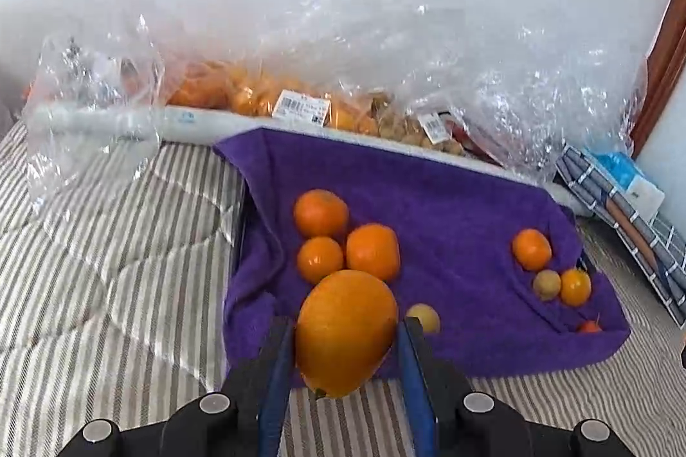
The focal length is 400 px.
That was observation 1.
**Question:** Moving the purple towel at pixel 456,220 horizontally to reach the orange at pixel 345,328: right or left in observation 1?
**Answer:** left

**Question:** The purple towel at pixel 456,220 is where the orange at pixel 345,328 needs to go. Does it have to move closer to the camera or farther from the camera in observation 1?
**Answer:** farther

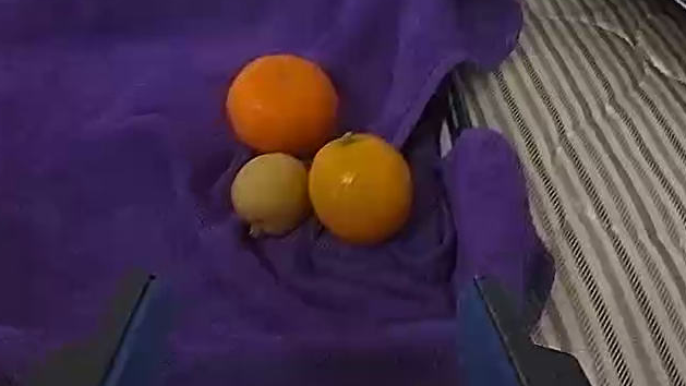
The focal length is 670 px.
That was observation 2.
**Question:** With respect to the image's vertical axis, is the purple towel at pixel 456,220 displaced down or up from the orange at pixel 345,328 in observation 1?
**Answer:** up

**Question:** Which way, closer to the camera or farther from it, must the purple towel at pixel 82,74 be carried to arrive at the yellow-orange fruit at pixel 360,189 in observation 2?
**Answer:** closer

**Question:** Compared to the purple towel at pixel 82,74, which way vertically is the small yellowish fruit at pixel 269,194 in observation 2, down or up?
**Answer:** down

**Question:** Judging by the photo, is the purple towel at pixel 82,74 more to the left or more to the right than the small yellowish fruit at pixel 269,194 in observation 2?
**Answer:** left

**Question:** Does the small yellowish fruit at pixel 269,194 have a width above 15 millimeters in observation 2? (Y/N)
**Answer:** Y

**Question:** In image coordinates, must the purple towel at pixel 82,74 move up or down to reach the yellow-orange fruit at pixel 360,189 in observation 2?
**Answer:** down

